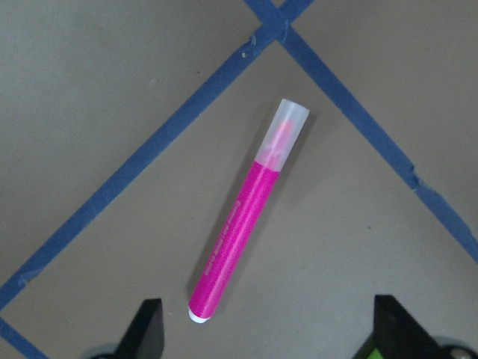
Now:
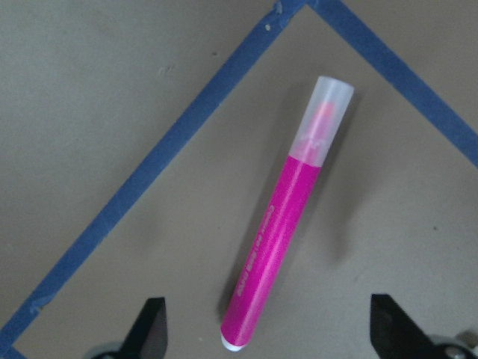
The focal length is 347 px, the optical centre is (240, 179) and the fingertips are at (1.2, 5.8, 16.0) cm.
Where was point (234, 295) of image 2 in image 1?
[202, 275]
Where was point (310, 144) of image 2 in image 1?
[272, 153]
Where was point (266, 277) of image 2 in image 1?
[230, 260]
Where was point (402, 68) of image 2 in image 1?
[348, 97]
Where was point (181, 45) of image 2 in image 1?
[170, 62]
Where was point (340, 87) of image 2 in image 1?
[299, 109]
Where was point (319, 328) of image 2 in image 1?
[272, 307]
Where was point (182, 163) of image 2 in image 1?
[165, 161]
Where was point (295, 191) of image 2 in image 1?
[258, 190]
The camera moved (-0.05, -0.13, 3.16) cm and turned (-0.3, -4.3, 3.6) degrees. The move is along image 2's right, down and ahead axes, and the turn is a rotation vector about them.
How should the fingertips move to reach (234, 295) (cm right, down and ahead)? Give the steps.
In image 1: (202, 275)
Lens distortion: small
With the camera's turn undone = (202, 275) rotated by (0.3, 4.3, -3.6) degrees = (234, 274)
Shift in y = 274 − 295 = -21 px
Pixels from centre = 274 − 179 = 95 px
Depth = (focal length × move down − pixels from centre × move ahead) / shift = (347 × (-0.13) − 95 × 3.16) / (-21) = (-45.11 − 300.2) / (-21) = -345.31 / (-21) = 16.4 cm
Right of the camera = (x − centre x) × depth / focal length = (234 − 240) × 16.4 / 347 = -0.3 cm
Down from the camera = (y − centre y) × depth / focal length = (295 − 179) × 16.4 / 347 = 5.5 cm
Offset = (right, down, depth) − fingertips = (-0.3, 5.5, 16.4) − (1.2, 5.8, 16.0) = (-1.5, -0.3, 0.4) cm
Would the fingertips close on that exact spot? yes
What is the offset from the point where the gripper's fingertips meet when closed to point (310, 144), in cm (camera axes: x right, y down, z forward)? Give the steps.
In image 1: (272, 153)
Lens distortion: small
With the camera's turn undone = (272, 153) rotated by (0.3, 4.3, -3.6) degrees = (297, 148)
Shift in x = 297 − 310 = -13 px
Pixels from centre = 297 − 240 = 57 px
Depth = (focal length × move right − pixels from centre × move ahead) / shift = (347 × (-0.05) − 57 × 3.16) / (-13) = (-17.35 − 180.12) / (-13) = -197.47 / (-13) = 15.2 cm
Right of the camera = (x − centre x) × depth / focal length = (310 − 240) × 15.2 / 347 = 3.1 cm
Down from the camera = (y − centre y) × depth / focal length = (144 − 179) × 15.2 / 347 = -1.5 cm
Offset = (right, down, depth) − fingertips = (3.1, -1.5, 15.2) − (1.2, 5.8, 16.0) = (1.9, -7.3, -0.8) cm
Would the fingertips close on that exact spot? no
